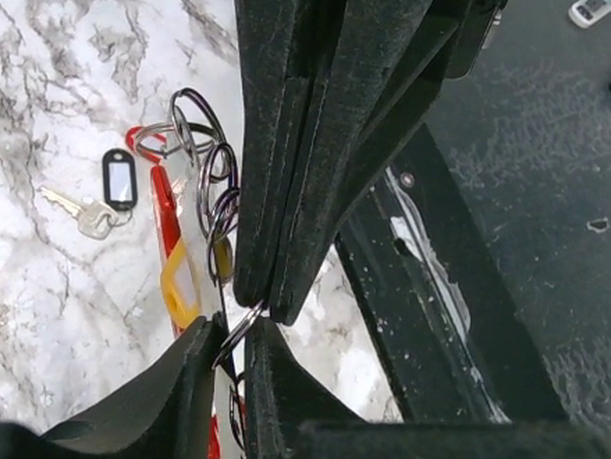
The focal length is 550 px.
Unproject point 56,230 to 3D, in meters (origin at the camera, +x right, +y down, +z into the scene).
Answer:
(-0.159, 0.000, 0.335)

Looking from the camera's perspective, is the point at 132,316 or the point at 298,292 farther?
the point at 132,316

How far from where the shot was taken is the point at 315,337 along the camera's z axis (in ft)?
1.212

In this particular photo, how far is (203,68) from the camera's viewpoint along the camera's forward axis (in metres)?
0.432

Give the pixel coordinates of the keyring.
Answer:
(166,221)

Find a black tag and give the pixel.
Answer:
(117,180)

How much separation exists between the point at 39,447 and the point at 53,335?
305 millimetres

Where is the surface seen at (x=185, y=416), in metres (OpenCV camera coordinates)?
(-0.019, 0.030, 0.084)

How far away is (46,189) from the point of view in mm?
344

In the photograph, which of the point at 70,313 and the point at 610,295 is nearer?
the point at 70,313

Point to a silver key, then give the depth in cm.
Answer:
(80, 210), 34.6 cm

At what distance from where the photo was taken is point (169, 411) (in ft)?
0.263

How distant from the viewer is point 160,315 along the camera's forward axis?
33.7 cm

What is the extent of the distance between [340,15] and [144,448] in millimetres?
83

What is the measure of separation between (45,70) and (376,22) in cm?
35.5

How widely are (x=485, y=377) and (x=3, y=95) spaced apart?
0.395 meters

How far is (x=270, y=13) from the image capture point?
10.0 cm

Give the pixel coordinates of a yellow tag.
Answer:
[176,287]

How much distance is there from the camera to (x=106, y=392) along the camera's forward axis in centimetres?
30.6

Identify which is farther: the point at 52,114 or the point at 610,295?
the point at 610,295

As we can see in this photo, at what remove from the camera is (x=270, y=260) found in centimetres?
11.5
